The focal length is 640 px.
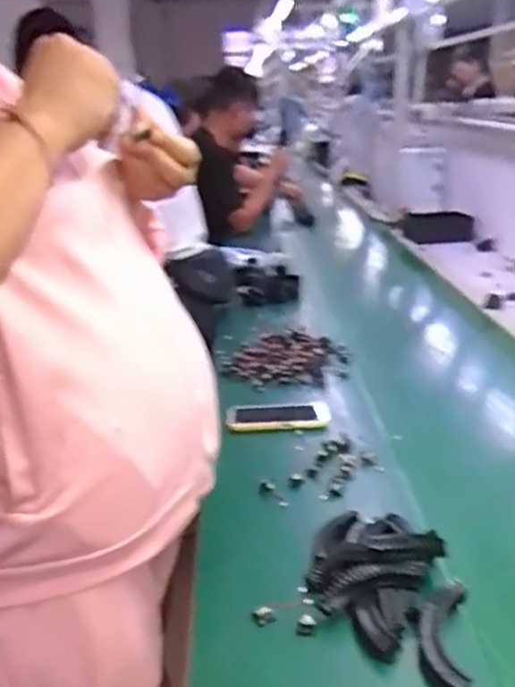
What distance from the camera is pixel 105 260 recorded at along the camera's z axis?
63.6 centimetres

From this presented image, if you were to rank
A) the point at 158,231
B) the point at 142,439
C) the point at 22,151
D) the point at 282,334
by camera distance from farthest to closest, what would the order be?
the point at 282,334
the point at 158,231
the point at 142,439
the point at 22,151

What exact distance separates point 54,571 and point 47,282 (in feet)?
0.90

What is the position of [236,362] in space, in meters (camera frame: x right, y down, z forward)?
(-0.044, 0.057, 1.381)

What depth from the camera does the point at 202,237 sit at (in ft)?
6.09

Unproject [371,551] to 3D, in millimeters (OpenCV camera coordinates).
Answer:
(127, 234, 676)

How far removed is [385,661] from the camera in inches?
22.73

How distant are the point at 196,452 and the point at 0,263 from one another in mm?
265

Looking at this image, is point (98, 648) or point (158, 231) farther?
point (158, 231)

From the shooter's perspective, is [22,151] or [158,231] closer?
[22,151]

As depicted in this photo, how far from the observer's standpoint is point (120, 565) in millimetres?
632

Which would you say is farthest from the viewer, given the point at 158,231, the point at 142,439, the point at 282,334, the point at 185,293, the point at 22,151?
the point at 185,293

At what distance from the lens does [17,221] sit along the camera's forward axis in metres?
0.58

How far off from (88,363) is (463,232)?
7.545 ft

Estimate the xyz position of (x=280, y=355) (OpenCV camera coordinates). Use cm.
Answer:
(4.8, 4.2, 138.5)

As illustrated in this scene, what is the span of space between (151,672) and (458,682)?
368 mm

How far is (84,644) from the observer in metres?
0.65

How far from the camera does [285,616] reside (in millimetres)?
642

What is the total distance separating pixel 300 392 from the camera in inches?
50.68

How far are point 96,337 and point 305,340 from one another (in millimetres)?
878

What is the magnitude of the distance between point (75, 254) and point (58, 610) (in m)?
0.36

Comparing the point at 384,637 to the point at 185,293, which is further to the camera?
the point at 185,293

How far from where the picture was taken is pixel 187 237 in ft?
5.92
